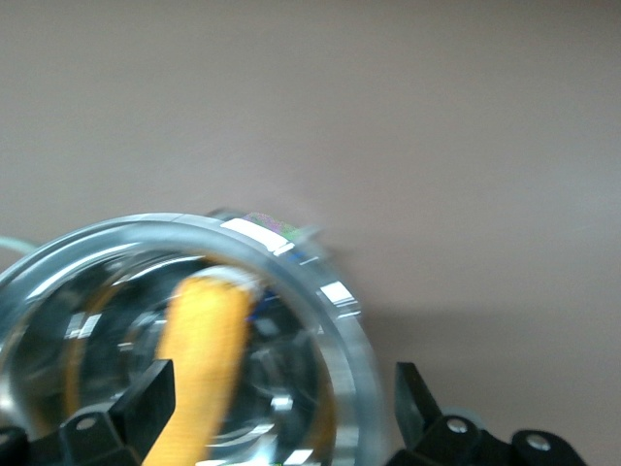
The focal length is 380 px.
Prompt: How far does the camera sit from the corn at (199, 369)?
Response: Around 248 millimeters.

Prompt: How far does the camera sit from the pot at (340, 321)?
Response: Around 198 millimeters.

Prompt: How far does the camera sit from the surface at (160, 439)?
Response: Around 236 millimeters.

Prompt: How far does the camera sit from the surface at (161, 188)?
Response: Around 336 millimeters.

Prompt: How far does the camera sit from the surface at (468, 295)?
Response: Around 338 millimeters.

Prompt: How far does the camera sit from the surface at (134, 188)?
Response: Around 336 millimeters.

